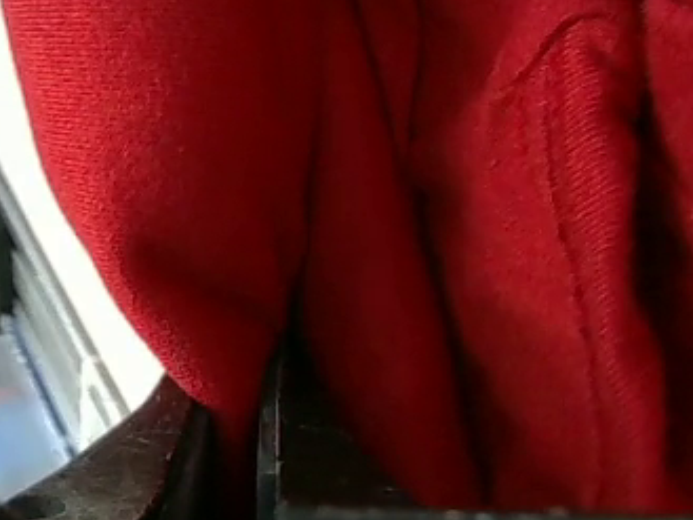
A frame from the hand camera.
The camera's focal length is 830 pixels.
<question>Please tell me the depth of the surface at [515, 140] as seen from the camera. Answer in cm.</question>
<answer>9.6 centimeters</answer>
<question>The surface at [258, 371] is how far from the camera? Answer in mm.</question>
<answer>111 millimeters</answer>
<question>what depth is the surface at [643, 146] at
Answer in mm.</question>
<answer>88 millimeters</answer>
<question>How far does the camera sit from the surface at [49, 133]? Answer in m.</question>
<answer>0.100 meters</answer>
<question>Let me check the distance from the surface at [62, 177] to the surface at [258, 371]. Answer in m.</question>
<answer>0.036 meters</answer>
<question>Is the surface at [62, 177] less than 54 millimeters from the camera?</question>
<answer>no</answer>
